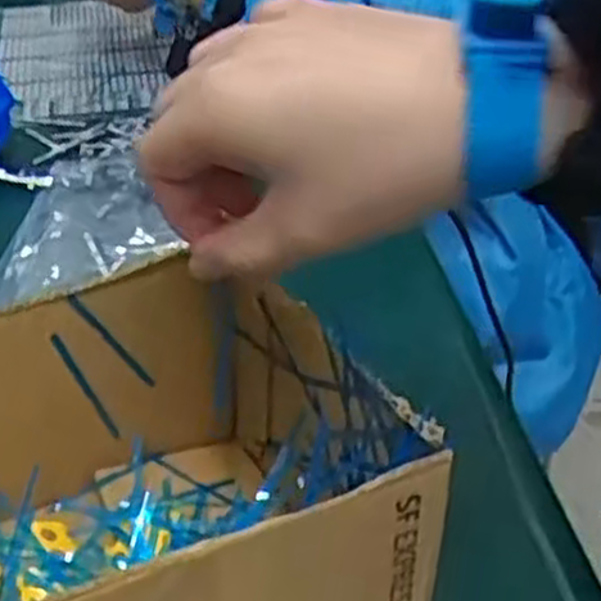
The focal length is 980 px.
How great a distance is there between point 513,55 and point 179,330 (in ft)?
0.586

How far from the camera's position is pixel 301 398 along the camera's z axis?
36.6 cm

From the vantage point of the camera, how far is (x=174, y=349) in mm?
398

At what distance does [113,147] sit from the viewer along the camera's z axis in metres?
0.715

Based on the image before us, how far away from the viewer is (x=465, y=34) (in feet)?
0.877

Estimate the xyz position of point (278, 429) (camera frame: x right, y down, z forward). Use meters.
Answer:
(-0.009, 0.052, 0.393)

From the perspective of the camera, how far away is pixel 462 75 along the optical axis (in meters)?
0.273

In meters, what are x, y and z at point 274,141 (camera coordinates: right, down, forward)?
(-0.008, -0.046, 0.294)

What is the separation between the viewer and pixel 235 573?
26.4cm

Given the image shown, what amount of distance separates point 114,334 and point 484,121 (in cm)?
17.4

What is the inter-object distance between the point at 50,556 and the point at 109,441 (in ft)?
0.264

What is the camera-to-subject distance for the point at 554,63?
0.268 m

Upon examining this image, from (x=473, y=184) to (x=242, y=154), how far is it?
0.223 feet

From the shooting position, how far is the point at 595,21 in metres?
0.250

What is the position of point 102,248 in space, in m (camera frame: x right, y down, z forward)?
(-0.123, -0.031, 0.602)

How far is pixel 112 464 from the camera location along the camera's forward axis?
0.412 meters
